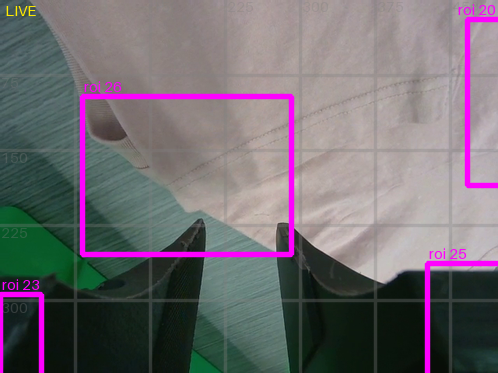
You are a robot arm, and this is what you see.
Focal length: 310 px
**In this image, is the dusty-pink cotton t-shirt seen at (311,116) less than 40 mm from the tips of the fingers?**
Nope.

